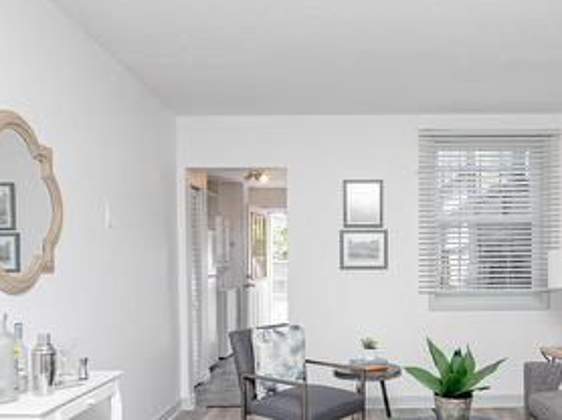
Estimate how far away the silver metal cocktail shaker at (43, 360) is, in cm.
228.7
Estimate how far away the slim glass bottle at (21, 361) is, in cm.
227.1
